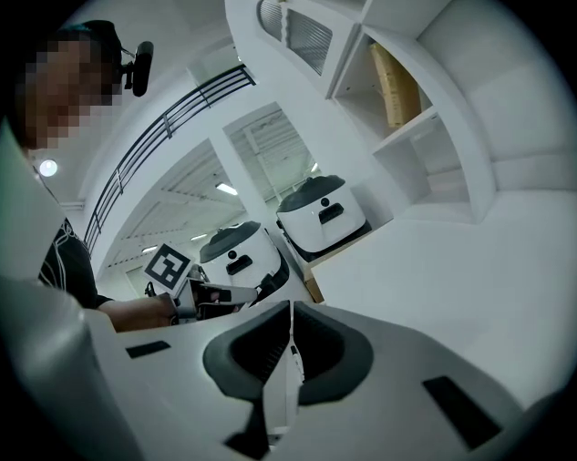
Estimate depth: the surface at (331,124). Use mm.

Around 836mm.

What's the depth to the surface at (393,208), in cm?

Maybe 42.0cm.

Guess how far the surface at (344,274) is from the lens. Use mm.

The surface at (344,274) sits about 322mm away.

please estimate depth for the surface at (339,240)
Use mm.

It's 813mm away.

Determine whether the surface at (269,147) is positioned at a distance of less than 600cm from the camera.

Yes

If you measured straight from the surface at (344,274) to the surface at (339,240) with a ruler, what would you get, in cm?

It comes to 52.4cm.

